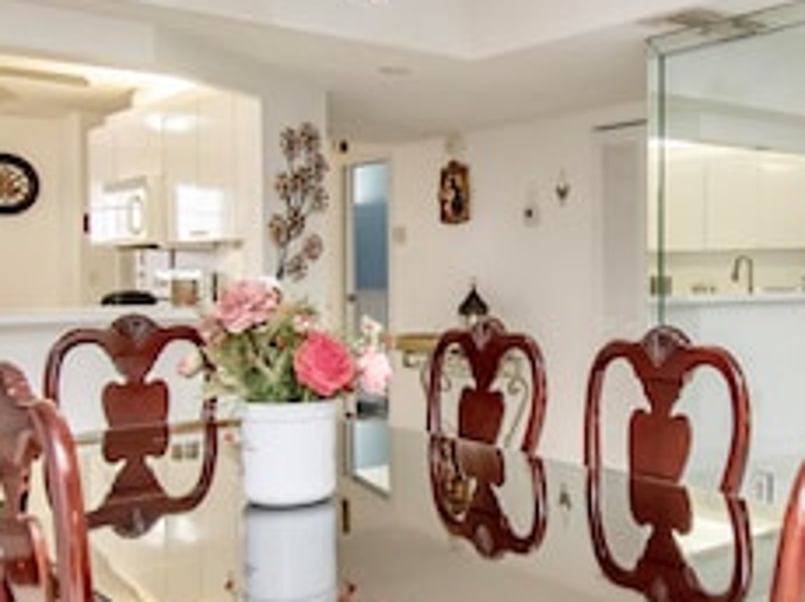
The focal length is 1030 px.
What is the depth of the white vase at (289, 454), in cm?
192.2
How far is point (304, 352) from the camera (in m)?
1.892
